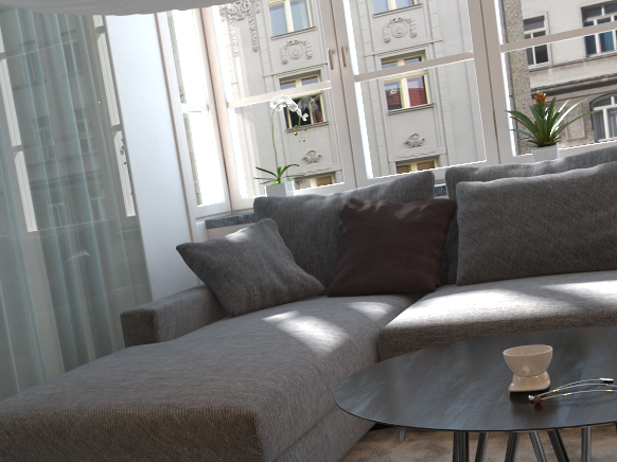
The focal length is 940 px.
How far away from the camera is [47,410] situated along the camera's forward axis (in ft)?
8.19

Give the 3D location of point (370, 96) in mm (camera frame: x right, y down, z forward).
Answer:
(3953, -8658, 62720)

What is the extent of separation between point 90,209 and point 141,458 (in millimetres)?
1593

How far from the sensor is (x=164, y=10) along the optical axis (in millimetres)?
2674

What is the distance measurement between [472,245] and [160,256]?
1.39 m

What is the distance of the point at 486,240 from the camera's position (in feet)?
11.9

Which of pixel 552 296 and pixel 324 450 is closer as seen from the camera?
pixel 324 450

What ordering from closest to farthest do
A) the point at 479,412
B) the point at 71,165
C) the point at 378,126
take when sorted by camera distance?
the point at 479,412
the point at 71,165
the point at 378,126

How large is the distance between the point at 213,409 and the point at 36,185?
1.48m

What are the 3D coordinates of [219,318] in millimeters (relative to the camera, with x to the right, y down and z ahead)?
(-365, 361, 3843)

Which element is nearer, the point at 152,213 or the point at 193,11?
the point at 152,213

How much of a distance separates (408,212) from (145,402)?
1.73 m

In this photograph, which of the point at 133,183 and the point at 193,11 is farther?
the point at 193,11

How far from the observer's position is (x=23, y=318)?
10.6 ft

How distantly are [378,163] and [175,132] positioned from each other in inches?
2314

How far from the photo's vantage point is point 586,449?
213cm

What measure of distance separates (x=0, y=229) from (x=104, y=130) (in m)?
0.85

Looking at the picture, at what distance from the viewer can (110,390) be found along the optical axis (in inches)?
101

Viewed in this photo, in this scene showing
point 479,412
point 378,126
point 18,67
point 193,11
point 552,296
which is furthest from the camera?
point 378,126

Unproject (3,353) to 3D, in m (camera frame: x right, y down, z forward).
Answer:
(-1.04, 0.41, 3.10)

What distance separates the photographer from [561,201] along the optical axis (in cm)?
359

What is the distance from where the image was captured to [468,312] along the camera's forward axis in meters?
3.11

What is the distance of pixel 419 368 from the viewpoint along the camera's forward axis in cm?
213
